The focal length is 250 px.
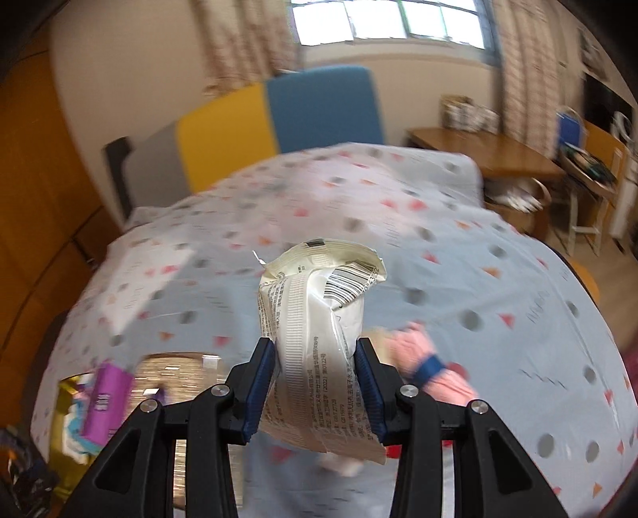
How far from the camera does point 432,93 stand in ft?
2.612

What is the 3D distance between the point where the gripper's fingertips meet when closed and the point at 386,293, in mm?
245

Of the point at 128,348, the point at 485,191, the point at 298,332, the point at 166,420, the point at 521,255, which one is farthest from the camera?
the point at 485,191

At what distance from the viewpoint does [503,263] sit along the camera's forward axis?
331 millimetres

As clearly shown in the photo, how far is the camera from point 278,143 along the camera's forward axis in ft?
2.458

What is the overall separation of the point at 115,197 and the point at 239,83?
3.437 feet

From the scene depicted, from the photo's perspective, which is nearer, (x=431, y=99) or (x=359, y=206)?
(x=359, y=206)

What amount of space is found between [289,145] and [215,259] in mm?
489

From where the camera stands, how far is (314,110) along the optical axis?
0.688 m

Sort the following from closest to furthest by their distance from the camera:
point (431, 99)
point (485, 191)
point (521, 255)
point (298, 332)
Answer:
1. point (298, 332)
2. point (521, 255)
3. point (485, 191)
4. point (431, 99)

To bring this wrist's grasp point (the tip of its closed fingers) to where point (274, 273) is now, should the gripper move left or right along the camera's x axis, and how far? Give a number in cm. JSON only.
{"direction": "left", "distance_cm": 2.2}

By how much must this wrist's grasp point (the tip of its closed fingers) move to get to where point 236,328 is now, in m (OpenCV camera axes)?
(-0.120, 0.041, 0.233)

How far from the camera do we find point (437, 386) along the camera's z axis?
20.8cm

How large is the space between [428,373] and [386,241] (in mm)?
224

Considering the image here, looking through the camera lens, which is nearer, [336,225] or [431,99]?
[336,225]

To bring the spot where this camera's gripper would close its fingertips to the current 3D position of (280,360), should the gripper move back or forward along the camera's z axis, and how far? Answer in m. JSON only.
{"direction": "back", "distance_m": 0.023}

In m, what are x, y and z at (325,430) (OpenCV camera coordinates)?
(0.006, 0.071, 0.099)

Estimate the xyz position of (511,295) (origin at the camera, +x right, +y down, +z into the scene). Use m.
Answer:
(0.307, 0.026, 0.288)

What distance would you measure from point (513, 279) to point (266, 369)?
40.7cm

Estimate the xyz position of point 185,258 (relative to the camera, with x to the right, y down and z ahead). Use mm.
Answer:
(-314, -49, 543)

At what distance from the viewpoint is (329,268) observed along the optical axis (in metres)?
0.124

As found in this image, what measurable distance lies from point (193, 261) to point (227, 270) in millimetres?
116

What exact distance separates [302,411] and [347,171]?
55.8 cm

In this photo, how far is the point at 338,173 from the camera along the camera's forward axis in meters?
0.549

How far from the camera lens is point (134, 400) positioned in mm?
188

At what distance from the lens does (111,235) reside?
1.185 m

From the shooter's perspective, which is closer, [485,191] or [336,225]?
[336,225]
